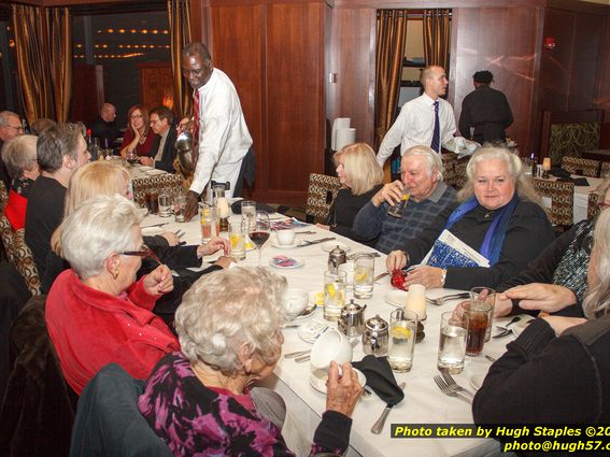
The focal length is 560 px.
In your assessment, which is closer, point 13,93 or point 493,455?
point 493,455

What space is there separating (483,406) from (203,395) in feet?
2.25

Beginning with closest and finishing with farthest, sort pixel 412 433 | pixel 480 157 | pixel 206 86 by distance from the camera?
pixel 412 433
pixel 480 157
pixel 206 86

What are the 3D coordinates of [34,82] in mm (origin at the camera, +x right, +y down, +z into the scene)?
(-4089, -2216, 8364)

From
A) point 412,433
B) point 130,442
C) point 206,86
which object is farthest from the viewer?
point 206,86

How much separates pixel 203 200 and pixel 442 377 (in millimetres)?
2900

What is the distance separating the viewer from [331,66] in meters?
7.84

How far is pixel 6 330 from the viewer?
6.93 feet

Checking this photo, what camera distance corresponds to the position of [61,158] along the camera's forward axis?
307 centimetres

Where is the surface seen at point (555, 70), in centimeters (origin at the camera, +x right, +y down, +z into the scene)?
(371, -234, 835)

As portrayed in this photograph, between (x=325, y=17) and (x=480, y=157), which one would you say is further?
(x=325, y=17)

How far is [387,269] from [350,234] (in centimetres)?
94

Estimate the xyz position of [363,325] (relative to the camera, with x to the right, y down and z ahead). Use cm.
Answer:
(20, 34, 194)

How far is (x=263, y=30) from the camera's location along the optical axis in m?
7.20

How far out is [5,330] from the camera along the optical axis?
2110mm

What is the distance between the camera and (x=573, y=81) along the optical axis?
28.7 feet

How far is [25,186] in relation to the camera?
3.67 meters

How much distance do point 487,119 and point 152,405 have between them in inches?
259

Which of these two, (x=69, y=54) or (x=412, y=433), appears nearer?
(x=412, y=433)

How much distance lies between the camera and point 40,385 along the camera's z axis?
1.58 meters

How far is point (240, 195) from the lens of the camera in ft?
16.3

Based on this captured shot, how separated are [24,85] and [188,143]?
4783mm

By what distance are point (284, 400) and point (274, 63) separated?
6.20 meters
